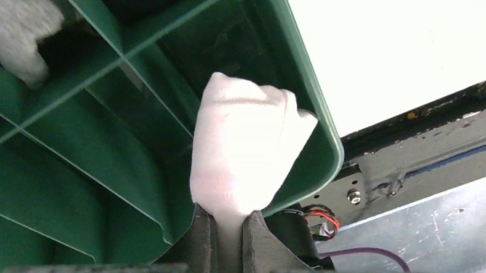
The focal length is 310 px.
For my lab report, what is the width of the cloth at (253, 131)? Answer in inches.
1.7

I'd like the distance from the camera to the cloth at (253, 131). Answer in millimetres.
120

